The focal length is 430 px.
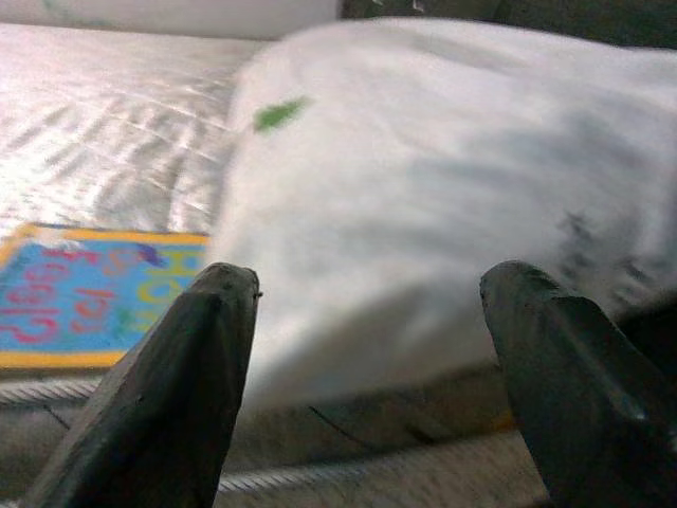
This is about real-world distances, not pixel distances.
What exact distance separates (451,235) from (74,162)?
1.632ft

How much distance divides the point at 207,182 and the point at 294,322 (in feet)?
1.149

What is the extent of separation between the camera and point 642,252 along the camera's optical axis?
0.236m

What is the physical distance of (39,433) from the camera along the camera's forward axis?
262 millimetres

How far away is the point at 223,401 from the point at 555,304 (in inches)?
2.36

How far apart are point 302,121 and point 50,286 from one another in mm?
237

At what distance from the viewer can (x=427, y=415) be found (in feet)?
0.979

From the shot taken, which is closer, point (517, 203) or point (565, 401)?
point (565, 401)

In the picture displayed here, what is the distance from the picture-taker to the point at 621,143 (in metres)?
0.228

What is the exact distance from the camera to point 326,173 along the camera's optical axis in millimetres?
247

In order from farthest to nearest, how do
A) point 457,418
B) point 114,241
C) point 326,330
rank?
point 114,241 → point 457,418 → point 326,330

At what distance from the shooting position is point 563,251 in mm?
229

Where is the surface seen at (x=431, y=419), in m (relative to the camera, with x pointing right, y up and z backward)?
(0.064, -0.118, -0.300)

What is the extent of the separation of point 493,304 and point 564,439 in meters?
0.036

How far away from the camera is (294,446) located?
0.291 metres

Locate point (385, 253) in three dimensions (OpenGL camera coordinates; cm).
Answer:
(2.4, -0.2, -22.3)

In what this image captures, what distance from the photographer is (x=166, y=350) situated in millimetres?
63

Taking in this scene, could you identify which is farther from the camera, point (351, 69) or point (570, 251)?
point (351, 69)

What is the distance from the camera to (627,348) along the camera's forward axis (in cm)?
6.4

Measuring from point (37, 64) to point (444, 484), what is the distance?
1.058 meters

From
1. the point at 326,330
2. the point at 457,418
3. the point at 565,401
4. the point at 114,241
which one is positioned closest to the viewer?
the point at 565,401

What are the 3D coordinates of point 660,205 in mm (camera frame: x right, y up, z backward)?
(170, 24, -229)
